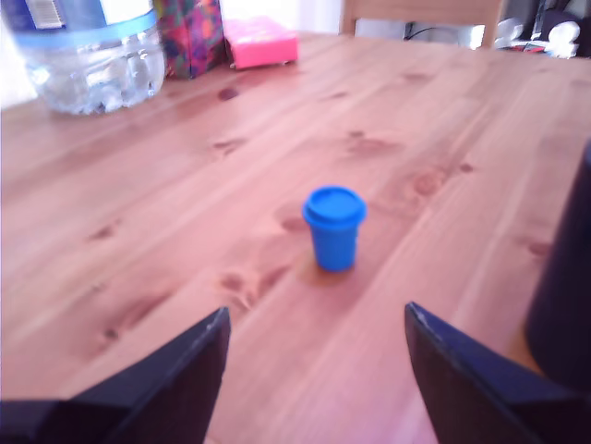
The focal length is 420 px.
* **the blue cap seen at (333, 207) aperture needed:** 3.5 centimetres
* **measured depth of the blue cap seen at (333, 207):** 23.3 centimetres
